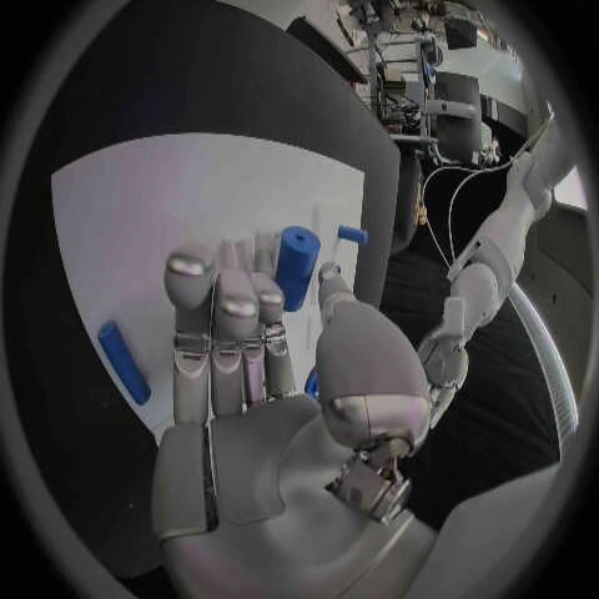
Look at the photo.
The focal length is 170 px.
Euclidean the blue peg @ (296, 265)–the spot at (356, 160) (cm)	21.5
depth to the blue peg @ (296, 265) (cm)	13.5
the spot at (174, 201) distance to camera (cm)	8.2
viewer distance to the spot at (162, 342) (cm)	10.0
